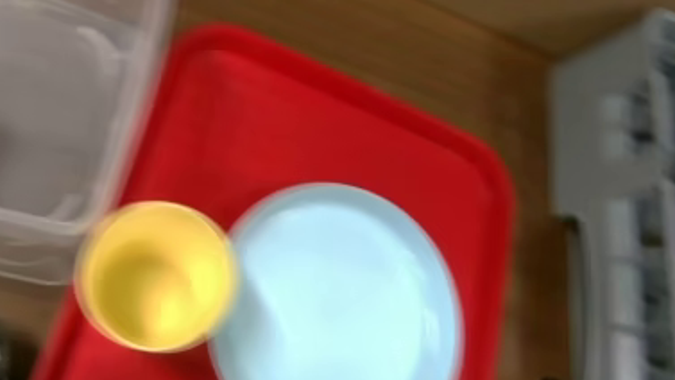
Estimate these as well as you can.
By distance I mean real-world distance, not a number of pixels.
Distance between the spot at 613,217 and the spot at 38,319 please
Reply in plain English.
The segment joining the spot at 613,217 and the spot at 38,319 has a length of 42.8 cm.

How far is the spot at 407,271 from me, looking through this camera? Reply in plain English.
From the lens, the spot at 407,271 is about 44.3 cm away.

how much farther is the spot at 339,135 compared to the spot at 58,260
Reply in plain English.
The difference in camera distance, the spot at 339,135 minus the spot at 58,260, is 12.1 cm.

